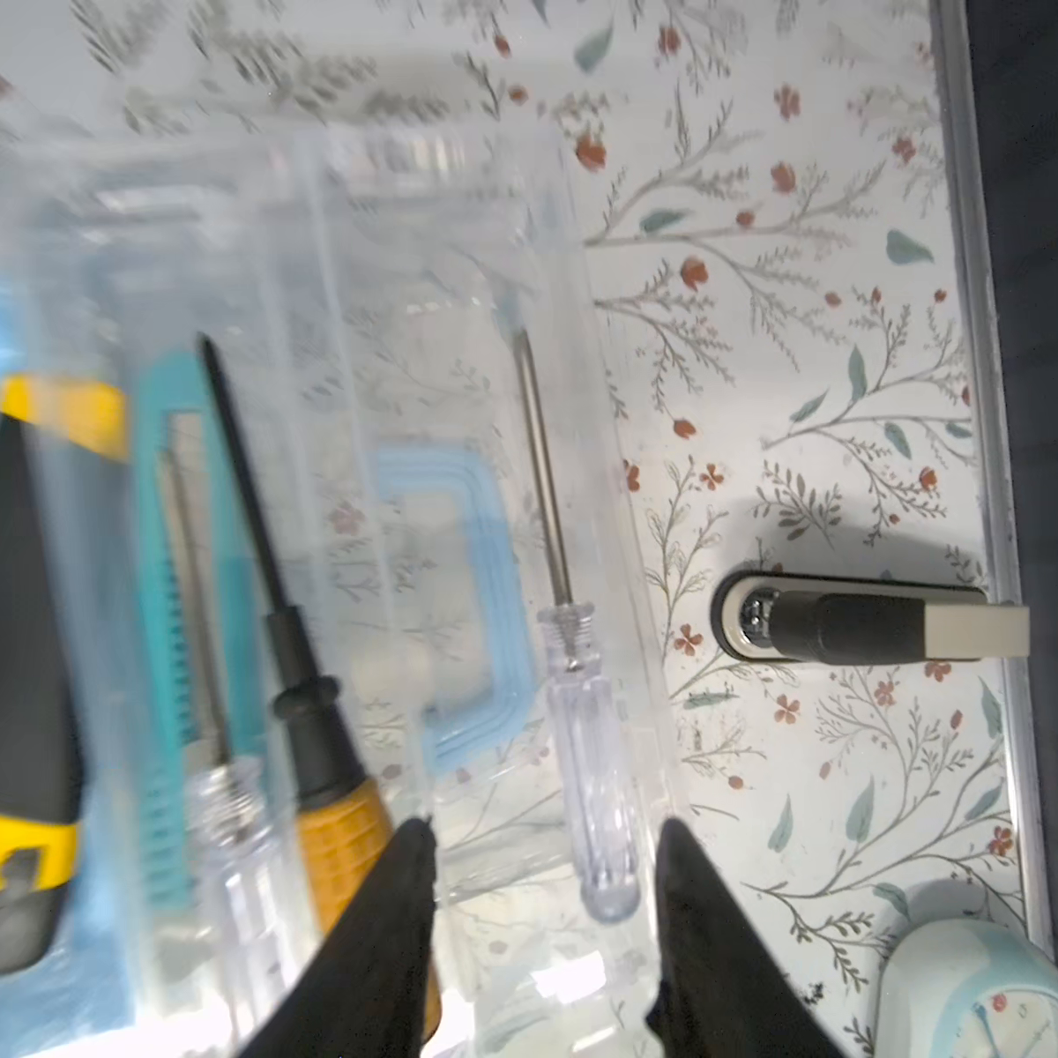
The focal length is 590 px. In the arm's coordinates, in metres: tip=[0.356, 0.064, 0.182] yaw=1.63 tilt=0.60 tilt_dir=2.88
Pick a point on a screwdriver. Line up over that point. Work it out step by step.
Screwdriver: pixel (344, 824)
Where the gripper would land: (458, 680)
Error right in the image ≈ -0.035 m
Error up in the image ≈ -0.009 m
Image right, in the arm's axes = (cos(yaw), sin(yaw)) = (cos(1.63), sin(1.63)) = (-0.059, 0.998)
Image up, in the arm's axes = (-sin(yaw), cos(yaw)) = (-0.998, -0.059)
Move = error right × image right + error up × image up = -0.035 × (-0.059, 0.998) + (-0.009) × (-0.998, -0.059) = (0.011, -0.034) m
New position = tip + move = (0.356, 0.064) + (0.011, -0.034) = (0.367, 0.030) m
Distance to move = √(0.011² + (-0.034)²) = 0.036 m
Already lined up (within 0.02 m)? 0.036 ≥ 0.02, so no
